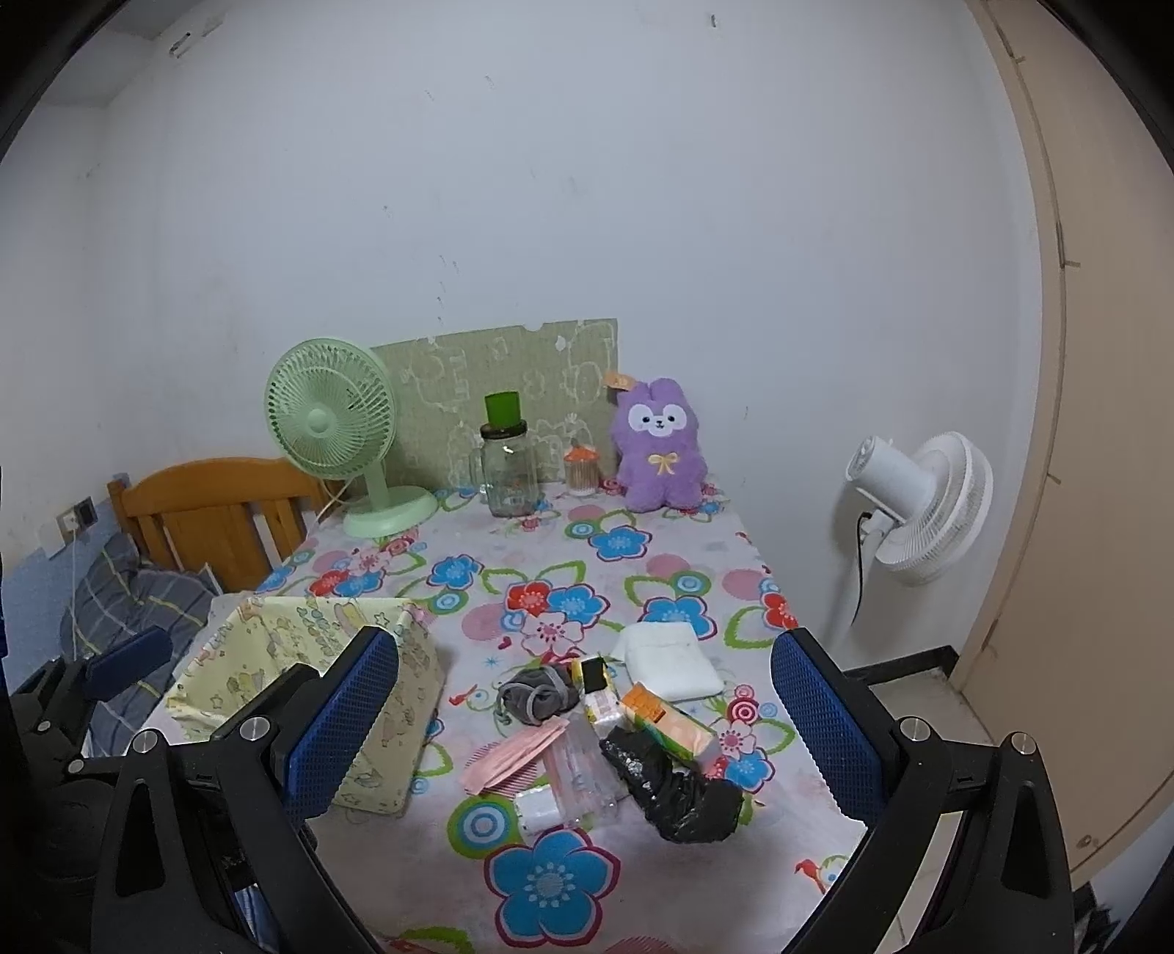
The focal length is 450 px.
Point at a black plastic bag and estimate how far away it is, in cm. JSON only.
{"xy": [690, 806], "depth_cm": 22.4}
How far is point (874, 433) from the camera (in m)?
0.759
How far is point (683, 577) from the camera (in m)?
0.506
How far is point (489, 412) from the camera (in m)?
0.642
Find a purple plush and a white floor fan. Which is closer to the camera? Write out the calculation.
Purple plush: at (654, 428), depth ~ 66.8 cm
White floor fan: at (931, 498), depth ~ 58.9 cm
Depths: 58.9 < 66.8
Answer: white floor fan
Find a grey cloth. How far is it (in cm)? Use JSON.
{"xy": [540, 693], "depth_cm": 32.2}
